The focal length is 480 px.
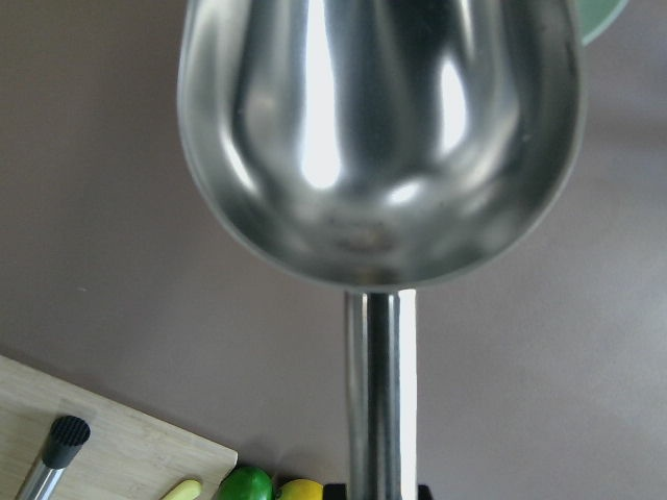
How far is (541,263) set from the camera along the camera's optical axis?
1.440 feet

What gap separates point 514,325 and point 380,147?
382 millimetres

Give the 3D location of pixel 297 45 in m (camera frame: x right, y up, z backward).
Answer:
(-0.010, 0.056, -0.132)

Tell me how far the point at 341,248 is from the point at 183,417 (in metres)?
0.398

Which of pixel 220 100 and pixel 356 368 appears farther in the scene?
pixel 220 100

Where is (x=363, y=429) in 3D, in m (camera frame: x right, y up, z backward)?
(0.006, -0.041, -0.108)

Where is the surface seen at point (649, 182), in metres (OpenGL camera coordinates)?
(0.275, 0.057, -0.419)

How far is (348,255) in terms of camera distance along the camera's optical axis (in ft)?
0.408

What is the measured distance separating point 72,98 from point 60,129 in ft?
0.082

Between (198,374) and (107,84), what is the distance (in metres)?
0.256

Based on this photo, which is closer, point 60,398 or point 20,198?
point 20,198

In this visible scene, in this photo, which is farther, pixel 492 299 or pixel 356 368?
pixel 492 299

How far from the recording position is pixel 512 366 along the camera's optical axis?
48.1 cm

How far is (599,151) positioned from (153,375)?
43.5cm

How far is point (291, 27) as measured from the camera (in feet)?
0.434

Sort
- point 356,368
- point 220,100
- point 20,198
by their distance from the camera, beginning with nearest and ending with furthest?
point 356,368
point 220,100
point 20,198

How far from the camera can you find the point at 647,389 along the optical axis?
1.684 ft

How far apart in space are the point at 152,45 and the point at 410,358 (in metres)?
0.315

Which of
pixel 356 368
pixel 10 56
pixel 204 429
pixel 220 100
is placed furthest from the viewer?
pixel 204 429

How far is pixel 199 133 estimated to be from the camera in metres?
0.131

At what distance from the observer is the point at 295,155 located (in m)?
0.131

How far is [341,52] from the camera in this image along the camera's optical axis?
0.429 feet

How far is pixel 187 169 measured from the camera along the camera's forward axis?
1.219 ft
